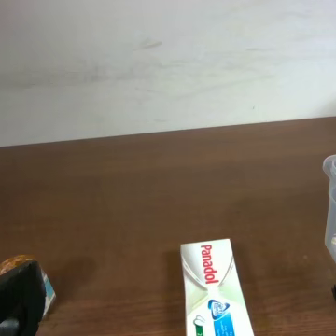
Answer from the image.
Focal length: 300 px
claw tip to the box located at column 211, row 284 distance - 17.4 cm
